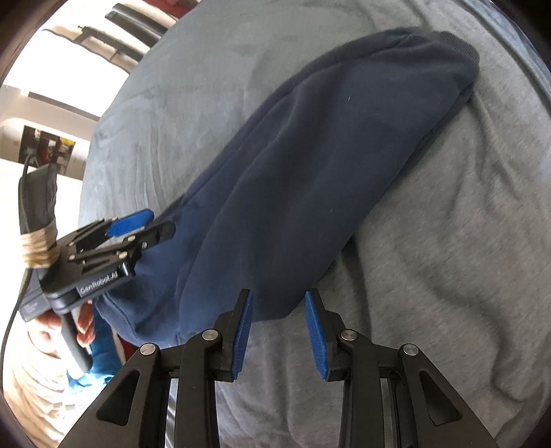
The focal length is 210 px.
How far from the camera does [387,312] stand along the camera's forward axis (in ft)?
0.38

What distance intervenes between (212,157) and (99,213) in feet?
1.55

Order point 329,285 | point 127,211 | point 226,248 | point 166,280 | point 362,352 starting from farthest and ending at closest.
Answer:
point 127,211 → point 166,280 → point 226,248 → point 329,285 → point 362,352

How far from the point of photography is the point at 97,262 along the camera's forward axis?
0.12 metres

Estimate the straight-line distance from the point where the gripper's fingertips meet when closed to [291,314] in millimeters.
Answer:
30

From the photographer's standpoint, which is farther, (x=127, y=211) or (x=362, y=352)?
(x=127, y=211)

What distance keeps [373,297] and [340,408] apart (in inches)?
3.65

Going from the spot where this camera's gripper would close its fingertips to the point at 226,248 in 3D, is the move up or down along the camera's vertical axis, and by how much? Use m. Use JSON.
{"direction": "up", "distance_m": 0.027}

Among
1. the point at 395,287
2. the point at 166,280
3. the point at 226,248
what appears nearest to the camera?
the point at 395,287

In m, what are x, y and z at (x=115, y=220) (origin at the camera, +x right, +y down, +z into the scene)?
(-0.178, -0.018, 0.181)

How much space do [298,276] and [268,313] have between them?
0.120 feet

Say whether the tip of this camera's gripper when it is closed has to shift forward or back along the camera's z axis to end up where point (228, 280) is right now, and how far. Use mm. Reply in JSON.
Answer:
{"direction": "forward", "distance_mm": 34}

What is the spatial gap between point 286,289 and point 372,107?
0.15m

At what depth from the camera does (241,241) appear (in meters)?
0.16

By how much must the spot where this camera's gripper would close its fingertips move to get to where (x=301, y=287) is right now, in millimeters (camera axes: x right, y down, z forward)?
(15, -2, 17)

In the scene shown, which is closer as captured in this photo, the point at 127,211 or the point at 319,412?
the point at 319,412

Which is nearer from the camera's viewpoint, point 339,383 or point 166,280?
point 339,383

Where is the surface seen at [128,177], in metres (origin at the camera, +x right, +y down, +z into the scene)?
(-0.295, -0.117, 0.331)

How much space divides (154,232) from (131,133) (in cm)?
41.0

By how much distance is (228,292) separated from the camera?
161 mm

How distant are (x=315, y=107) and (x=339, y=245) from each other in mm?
106

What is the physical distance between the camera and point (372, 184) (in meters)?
0.13

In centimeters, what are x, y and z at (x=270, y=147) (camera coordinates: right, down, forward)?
(-0.7, -7.0, 15.7)

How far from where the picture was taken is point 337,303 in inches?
5.32

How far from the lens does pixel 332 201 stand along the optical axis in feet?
0.45

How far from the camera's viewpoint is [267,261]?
0.15m

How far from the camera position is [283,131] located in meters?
0.15
